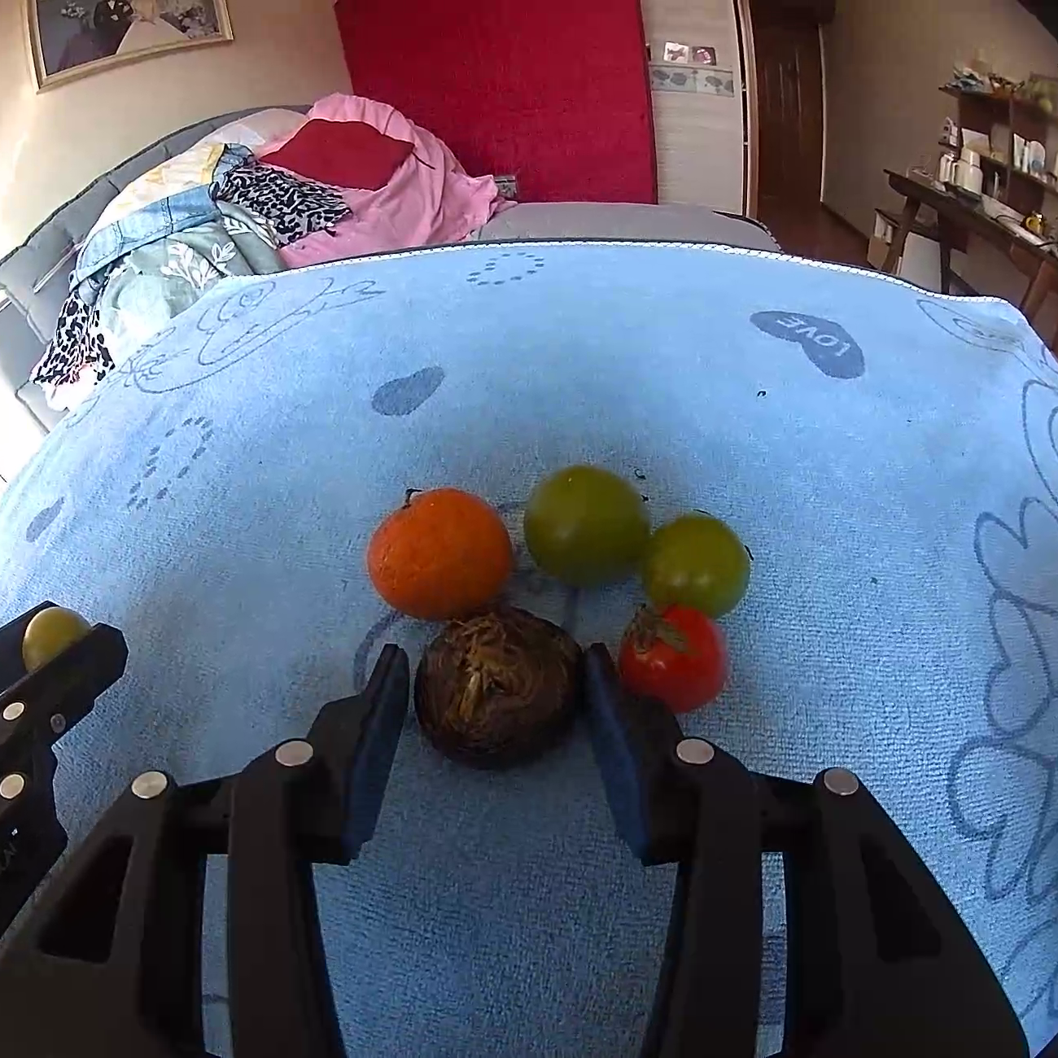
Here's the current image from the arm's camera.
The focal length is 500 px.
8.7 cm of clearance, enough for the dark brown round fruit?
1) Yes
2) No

1

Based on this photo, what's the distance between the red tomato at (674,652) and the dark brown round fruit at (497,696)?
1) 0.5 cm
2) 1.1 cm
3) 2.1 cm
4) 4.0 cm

4

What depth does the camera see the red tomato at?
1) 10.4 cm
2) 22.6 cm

1

